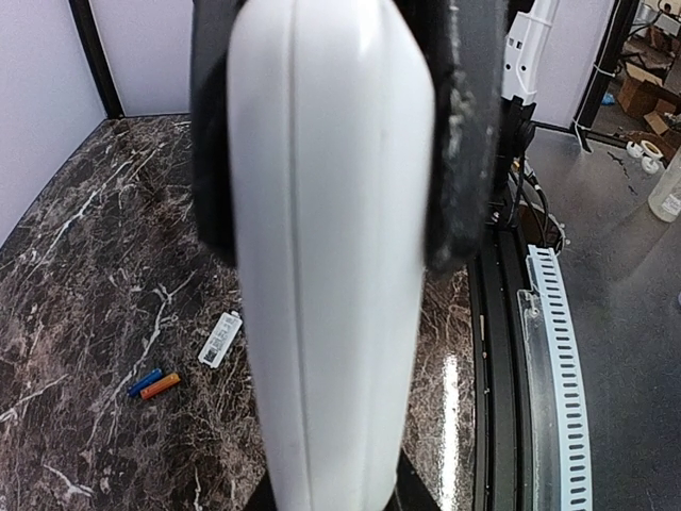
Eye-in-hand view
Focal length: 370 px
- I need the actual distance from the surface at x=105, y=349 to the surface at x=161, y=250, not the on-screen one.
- My estimate is 14.2 centimetres.
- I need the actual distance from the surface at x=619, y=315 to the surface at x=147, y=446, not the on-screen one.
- My estimate is 54.2 centimetres.
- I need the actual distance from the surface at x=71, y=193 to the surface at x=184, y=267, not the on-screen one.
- My estimate is 31.0 centimetres.
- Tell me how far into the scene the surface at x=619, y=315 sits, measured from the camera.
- Looks like 34.9 centimetres.
